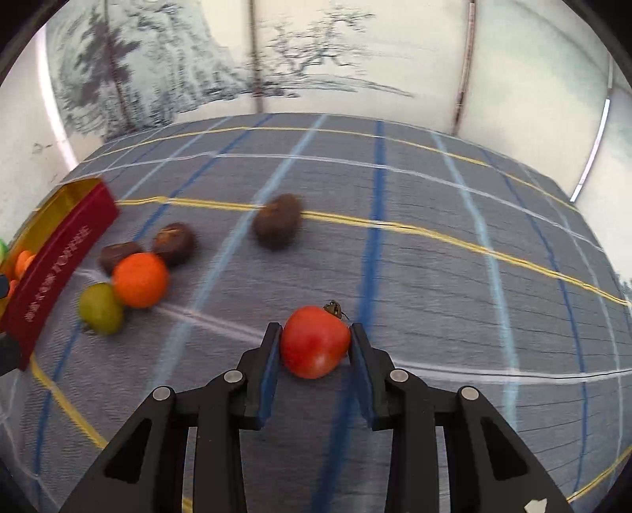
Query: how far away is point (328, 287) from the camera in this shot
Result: Estimated at 150 millimetres.
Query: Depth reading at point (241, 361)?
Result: 87 millimetres.
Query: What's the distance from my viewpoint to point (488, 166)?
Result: Close to 288 millimetres.
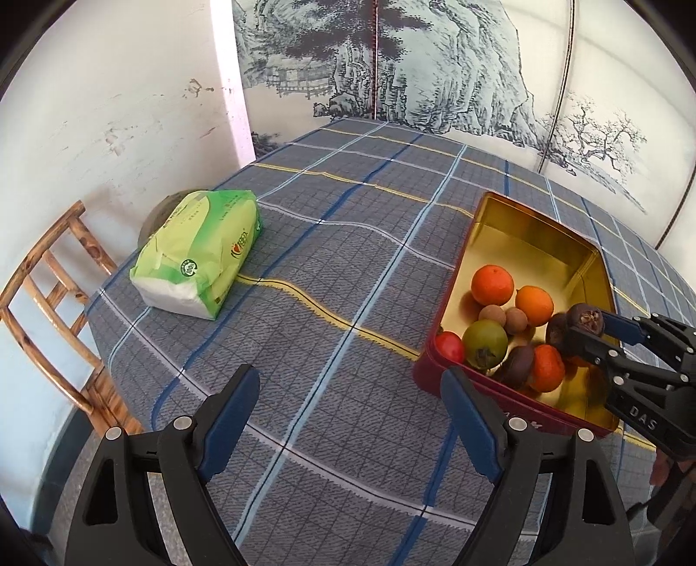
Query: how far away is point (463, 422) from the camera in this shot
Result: Estimated at 82 millimetres.
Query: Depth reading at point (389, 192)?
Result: 345 millimetres.
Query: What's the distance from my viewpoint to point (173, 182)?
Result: Close to 718 millimetres.
